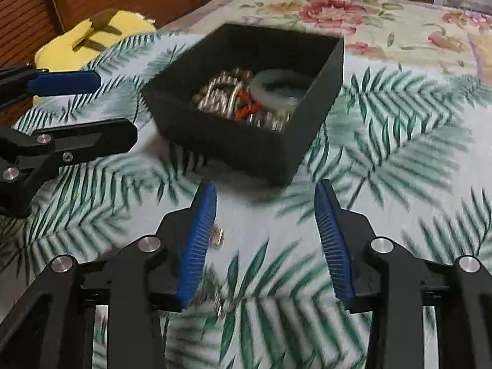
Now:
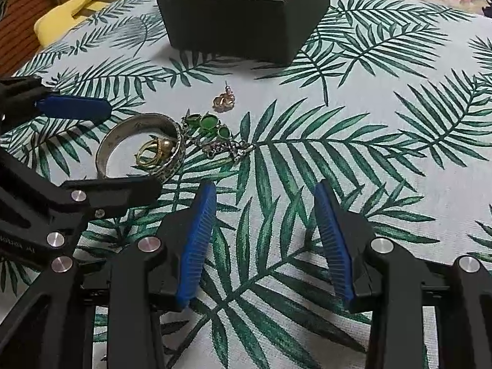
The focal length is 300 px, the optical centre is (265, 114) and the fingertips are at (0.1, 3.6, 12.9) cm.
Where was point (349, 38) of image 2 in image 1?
[360, 142]
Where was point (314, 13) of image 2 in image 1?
[322, 108]
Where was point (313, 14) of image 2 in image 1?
[320, 111]
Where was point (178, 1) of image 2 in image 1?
[165, 103]
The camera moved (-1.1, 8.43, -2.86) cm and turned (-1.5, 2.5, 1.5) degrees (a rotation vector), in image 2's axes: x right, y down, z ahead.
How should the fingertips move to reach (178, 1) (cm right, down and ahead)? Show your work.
In image 1: (165, 103)
Lens distortion: too large to triangulate
Depth by eye ≈ 23.8 cm
Right of the camera ≈ -7.5 cm
Down from the camera ≈ -9.7 cm
From the fingertips = (right, down, depth) - fingertips = (-7.5, -9.7, 23.8) - (0.1, 3.6, 12.9) = (-7.6, -13.3, 10.9) cm
If I closed now, would that point be between the fingertips? no
